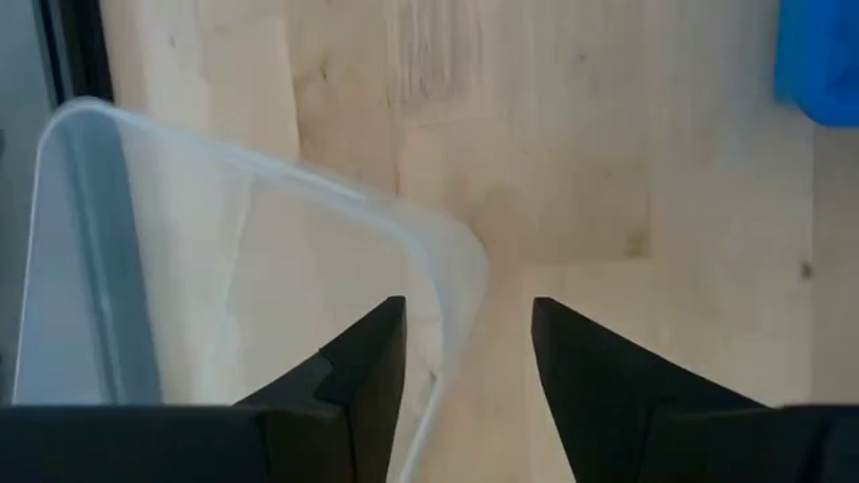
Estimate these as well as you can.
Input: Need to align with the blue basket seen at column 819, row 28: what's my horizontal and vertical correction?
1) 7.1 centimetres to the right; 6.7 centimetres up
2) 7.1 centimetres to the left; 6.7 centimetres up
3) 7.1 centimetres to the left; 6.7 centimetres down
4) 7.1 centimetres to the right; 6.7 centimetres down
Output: 1)
